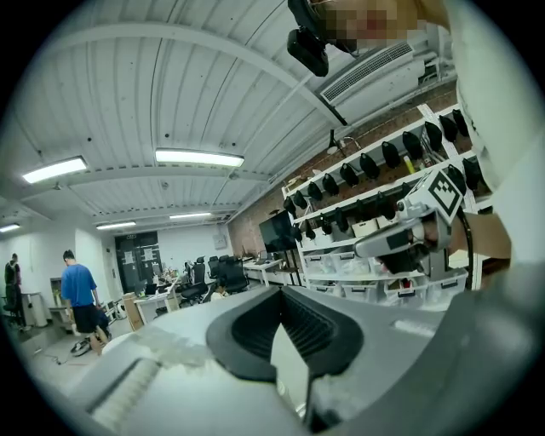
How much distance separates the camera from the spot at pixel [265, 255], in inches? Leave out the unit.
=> 119.2
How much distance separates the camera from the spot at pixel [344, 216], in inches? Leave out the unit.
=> 47.6
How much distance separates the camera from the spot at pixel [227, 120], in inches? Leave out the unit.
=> 53.7
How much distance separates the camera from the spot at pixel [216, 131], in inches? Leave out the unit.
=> 58.4
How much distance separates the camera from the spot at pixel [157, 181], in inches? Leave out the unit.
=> 79.1
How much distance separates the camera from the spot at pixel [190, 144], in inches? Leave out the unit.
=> 60.1
